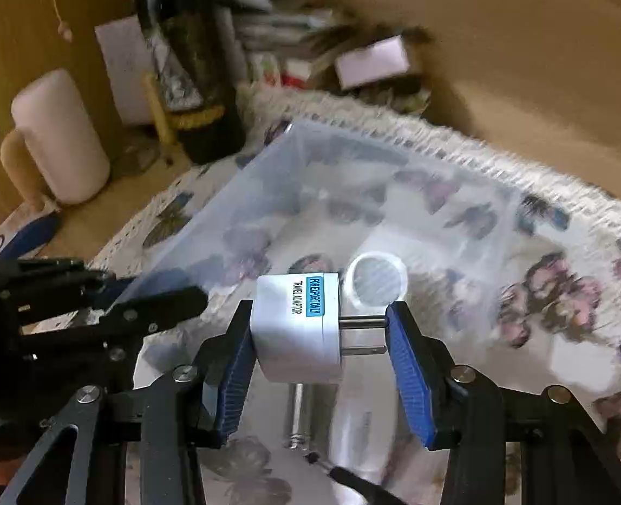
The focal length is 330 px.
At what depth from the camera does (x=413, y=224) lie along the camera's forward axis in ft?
0.812

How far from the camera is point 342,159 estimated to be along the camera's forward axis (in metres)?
0.229

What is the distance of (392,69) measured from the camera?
0.892ft

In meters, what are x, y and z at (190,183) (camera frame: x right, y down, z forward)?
(-0.119, -0.067, 0.313)

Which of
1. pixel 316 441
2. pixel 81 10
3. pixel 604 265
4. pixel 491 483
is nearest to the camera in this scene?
pixel 491 483

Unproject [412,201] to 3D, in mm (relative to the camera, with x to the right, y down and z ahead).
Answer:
(72, -36, 229)

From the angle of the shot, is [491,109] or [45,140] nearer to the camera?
[45,140]

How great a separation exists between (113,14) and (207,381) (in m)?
0.444

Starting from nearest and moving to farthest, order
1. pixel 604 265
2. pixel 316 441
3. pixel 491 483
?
pixel 491 483, pixel 316 441, pixel 604 265

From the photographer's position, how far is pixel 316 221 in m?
0.267

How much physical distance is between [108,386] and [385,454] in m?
0.129

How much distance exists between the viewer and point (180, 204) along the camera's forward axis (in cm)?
29.8

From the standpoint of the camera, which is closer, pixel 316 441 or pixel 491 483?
pixel 491 483

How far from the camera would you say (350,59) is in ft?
0.935

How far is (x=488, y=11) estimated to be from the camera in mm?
232

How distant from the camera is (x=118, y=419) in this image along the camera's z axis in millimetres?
67

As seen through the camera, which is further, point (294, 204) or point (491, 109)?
point (491, 109)

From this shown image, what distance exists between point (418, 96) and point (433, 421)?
31.2cm

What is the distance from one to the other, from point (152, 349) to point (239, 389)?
0.150 meters

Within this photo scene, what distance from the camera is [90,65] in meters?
0.296

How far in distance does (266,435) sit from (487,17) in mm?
399

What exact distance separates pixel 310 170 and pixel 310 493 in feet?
0.727

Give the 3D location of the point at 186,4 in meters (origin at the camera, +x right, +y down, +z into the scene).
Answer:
(-0.111, -0.213, 0.217)
